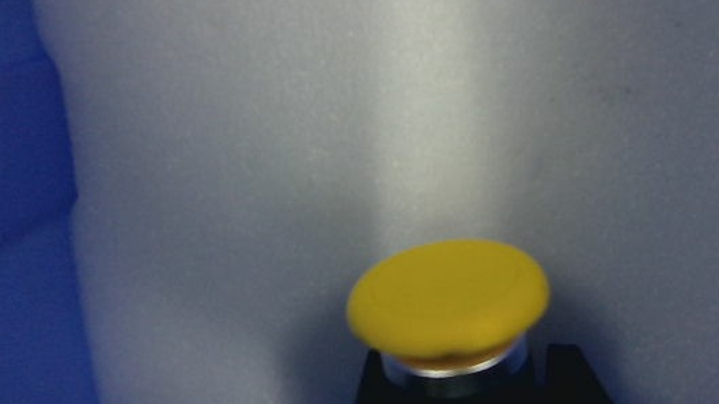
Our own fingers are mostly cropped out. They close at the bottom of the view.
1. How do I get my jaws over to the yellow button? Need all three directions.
It's 0.6cm left, 3.3cm up and 3.2cm back.
